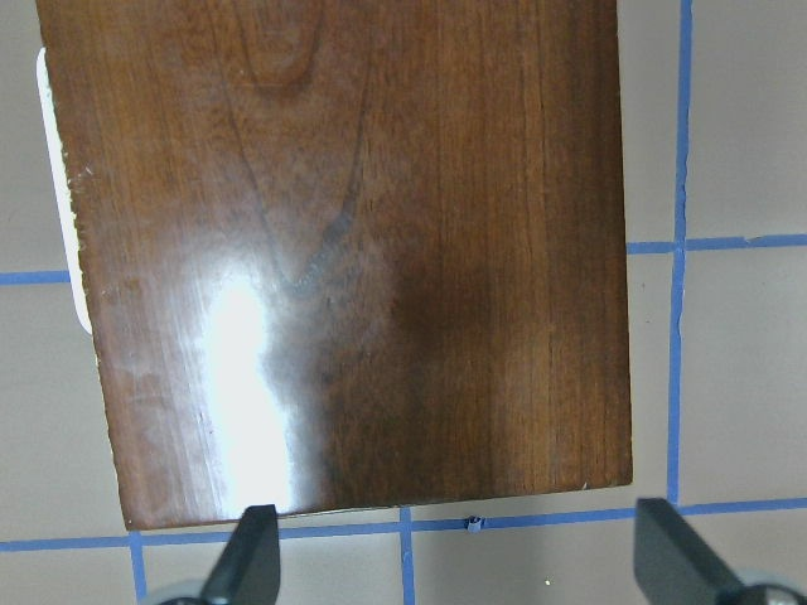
Estimate the camera's range to the glossy dark brown wooden box near (353, 251). [centimetres] -> Approx. 28.0 centimeters.
What's the horizontal offset of the glossy dark brown wooden box near (353, 251) from the tool tip in this view, in centimetres? -> Left by 3.9 centimeters.
